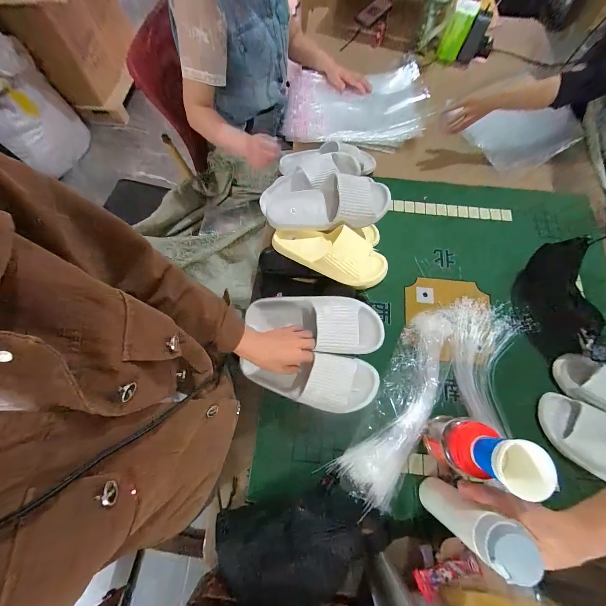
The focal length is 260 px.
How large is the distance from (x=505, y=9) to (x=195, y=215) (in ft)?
5.335

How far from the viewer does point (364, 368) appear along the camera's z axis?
534mm

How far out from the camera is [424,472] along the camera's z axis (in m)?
0.556

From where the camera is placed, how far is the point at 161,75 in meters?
0.763

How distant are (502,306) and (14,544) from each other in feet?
2.815

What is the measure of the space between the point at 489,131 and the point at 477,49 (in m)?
0.551

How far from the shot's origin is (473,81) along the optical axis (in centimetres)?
105.2

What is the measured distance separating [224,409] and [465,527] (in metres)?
0.418

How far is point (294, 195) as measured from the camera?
1.961ft

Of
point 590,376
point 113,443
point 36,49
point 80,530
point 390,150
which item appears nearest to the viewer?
point 80,530

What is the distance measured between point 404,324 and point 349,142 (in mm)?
635

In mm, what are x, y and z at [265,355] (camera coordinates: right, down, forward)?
(-63, 88, 446)

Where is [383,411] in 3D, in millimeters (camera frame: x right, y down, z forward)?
(179, 241, 582)

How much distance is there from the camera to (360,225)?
0.591 m

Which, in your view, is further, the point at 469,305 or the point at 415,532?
the point at 469,305

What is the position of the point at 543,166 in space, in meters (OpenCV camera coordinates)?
(0.788, -0.448, 0.858)

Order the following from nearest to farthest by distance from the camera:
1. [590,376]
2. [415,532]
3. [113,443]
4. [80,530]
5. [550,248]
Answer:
[80,530] < [113,443] < [415,532] < [590,376] < [550,248]

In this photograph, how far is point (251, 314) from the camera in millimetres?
574

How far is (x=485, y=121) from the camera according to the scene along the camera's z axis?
80.3cm

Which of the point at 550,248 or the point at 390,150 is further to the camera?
the point at 390,150

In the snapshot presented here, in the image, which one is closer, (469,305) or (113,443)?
(113,443)

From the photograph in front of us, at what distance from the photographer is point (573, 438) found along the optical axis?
54.8 centimetres

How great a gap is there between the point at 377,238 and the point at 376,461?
21.36 inches
